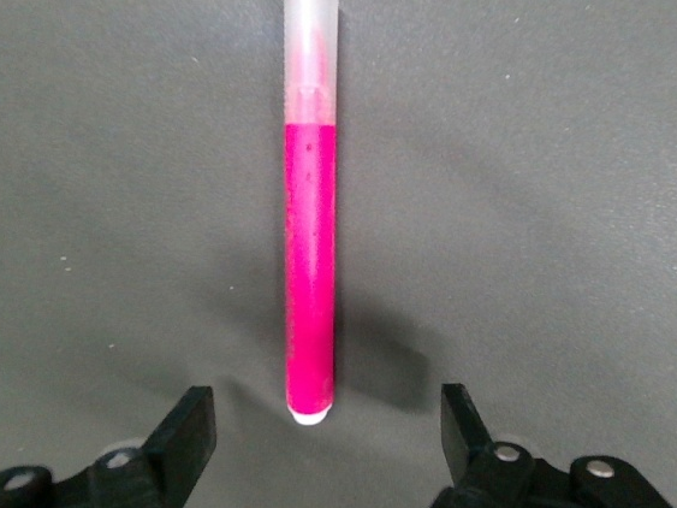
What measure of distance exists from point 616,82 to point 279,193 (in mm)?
110

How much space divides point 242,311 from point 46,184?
0.260ft

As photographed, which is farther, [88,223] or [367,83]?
[88,223]

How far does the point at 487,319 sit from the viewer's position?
0.518 ft

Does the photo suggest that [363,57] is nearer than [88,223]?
Yes

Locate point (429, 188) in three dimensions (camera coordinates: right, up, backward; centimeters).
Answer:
(2.9, 2.1, -14.9)

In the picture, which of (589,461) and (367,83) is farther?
(367,83)

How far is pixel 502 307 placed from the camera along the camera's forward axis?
156 millimetres

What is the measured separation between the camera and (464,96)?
0.462ft

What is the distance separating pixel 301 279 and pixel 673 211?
0.121 m

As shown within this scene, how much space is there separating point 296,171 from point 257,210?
0.95 inches

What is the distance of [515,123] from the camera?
14.1cm

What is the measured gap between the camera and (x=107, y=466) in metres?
0.110

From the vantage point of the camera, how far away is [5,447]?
0.192 meters

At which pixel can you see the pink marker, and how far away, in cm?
(310,265), 14.7 cm

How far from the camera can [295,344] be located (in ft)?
0.508

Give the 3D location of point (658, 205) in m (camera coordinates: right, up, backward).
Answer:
(0.102, 0.016, -0.143)

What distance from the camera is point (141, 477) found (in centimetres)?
10.5
